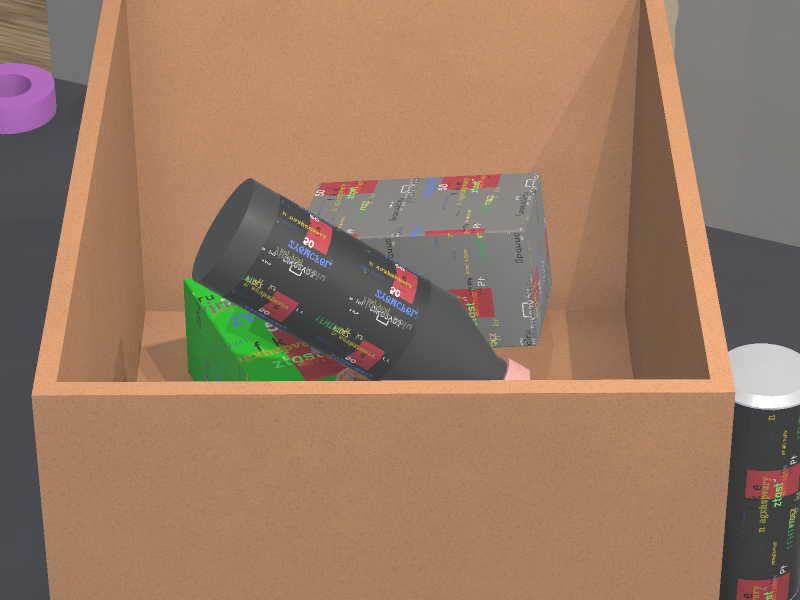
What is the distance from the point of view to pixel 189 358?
1569mm

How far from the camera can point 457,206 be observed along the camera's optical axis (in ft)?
4.761

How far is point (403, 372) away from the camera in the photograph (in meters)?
1.379

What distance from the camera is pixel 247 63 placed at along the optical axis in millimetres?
1540

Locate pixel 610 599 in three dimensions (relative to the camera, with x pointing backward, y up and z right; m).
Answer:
(-1.249, -0.134, 0.094)

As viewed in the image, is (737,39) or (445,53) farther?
(737,39)

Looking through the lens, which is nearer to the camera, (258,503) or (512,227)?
(258,503)

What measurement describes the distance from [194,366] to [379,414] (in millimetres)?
385

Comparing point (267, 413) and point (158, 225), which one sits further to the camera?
point (158, 225)

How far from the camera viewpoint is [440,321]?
137.8 centimetres

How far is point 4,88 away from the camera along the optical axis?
6.051 feet

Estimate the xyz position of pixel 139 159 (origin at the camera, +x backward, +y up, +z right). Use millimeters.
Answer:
(-1574, 79, -147)

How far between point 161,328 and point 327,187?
0.577ft

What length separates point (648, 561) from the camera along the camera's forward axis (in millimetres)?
1237

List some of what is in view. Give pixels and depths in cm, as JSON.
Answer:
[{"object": "bottle", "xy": [340, 294], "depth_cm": 136.0}]

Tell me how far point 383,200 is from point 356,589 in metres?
0.289

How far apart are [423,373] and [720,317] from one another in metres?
0.197

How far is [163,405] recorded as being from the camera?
3.900 feet
